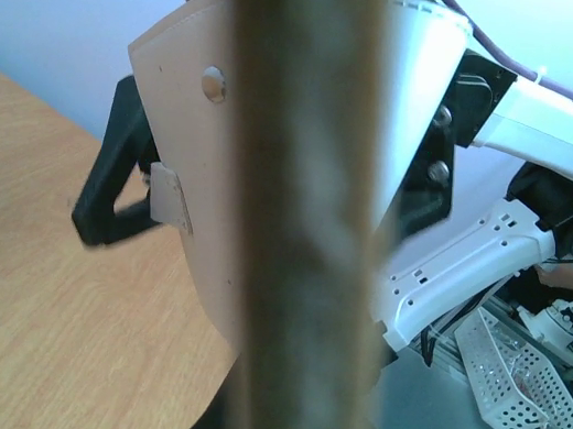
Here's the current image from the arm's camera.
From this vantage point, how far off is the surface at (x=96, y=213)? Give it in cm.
13.9 cm
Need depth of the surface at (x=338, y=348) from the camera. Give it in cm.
6.7 cm
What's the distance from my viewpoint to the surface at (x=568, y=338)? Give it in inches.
48.8 in
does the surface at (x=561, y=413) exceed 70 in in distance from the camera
no
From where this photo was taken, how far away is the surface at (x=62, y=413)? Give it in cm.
34.9 cm
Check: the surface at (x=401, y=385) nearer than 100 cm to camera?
yes
